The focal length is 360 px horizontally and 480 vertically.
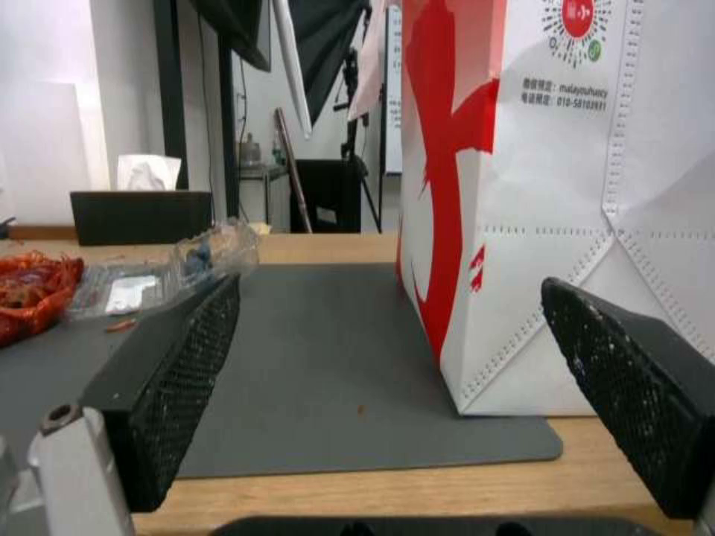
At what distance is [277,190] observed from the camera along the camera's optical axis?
223.7 centimetres

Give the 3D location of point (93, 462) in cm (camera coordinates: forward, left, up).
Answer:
(6.3, 4.7, -2.6)

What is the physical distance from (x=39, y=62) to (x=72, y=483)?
0.967 meters

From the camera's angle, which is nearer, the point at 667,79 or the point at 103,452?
the point at 103,452

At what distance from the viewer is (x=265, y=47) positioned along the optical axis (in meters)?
1.448

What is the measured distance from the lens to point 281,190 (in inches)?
93.04

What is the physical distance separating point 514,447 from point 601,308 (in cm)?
14.7

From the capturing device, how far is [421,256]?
0.328m

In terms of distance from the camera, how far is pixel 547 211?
0.220m

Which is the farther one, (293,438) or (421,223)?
(421,223)

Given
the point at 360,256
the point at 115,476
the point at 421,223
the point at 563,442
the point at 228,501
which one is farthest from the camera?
the point at 360,256

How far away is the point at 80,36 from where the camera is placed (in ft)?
2.404

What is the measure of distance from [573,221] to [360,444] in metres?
0.168

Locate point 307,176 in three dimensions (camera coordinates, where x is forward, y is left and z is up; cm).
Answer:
(276.7, 39.3, 53.3)

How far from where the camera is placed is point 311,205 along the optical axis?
2.805 meters

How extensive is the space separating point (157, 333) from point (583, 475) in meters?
0.224

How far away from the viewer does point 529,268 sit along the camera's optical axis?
0.225 metres

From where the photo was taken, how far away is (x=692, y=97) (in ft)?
0.690

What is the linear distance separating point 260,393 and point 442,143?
194mm

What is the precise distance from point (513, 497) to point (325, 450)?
0.348 feet

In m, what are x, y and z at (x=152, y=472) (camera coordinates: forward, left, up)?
(0.076, 0.044, -0.032)

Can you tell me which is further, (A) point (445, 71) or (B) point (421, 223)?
(B) point (421, 223)

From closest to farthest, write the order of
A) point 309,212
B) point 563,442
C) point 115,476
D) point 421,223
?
point 115,476 < point 563,442 < point 421,223 < point 309,212
